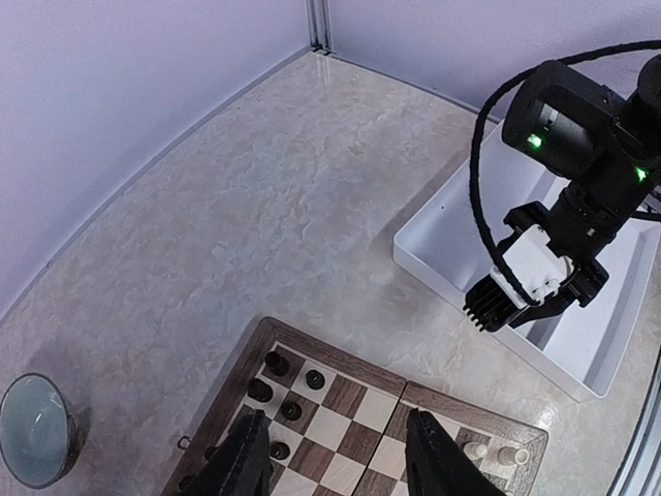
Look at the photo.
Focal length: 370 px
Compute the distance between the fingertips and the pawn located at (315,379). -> 202 mm
